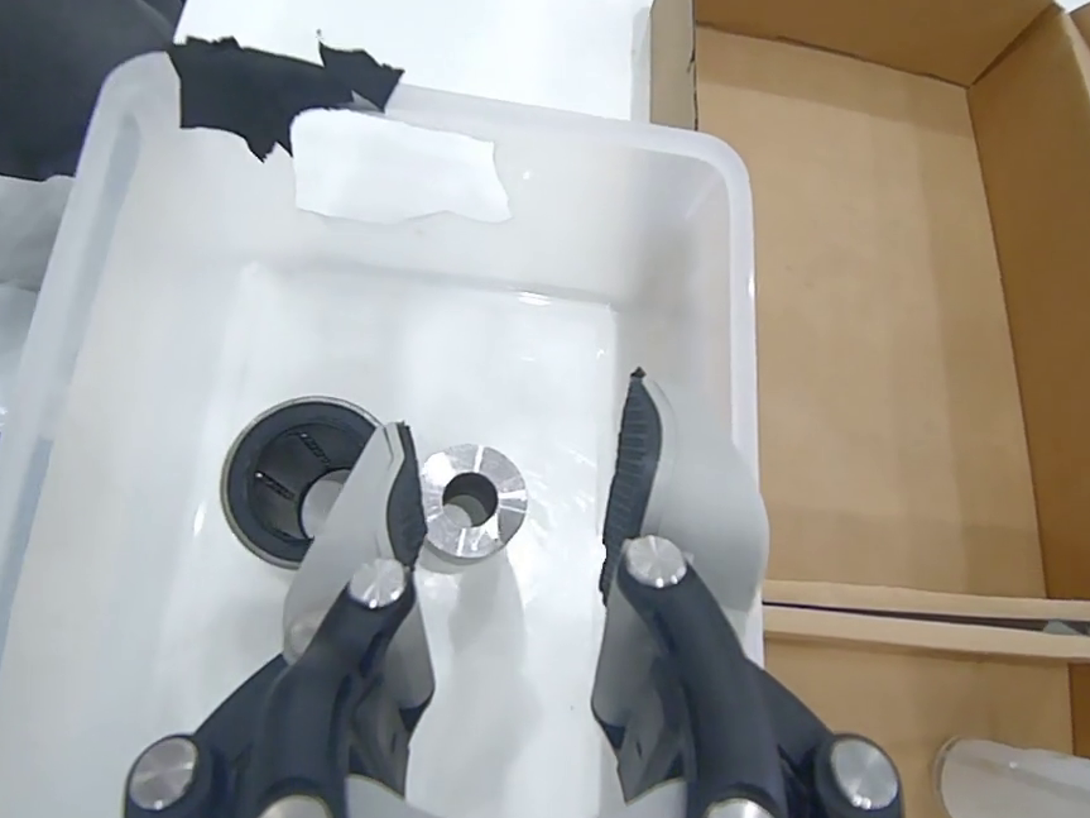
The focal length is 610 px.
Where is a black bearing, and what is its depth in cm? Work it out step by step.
Position in the image: (278, 478)
Opposite edges: (243, 544), (325, 399)
Size in pixels = sqrt((325 - 243)^2 + (544 - 399)^2) = 167 px
Actual size ≈ 4.8 cm
Distance from the camera = focal length * actual size / size in pixels = 610 * 4.8 / 167 = 17.5 cm
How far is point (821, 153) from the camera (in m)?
0.325
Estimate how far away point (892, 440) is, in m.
0.287
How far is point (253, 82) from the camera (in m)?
0.178
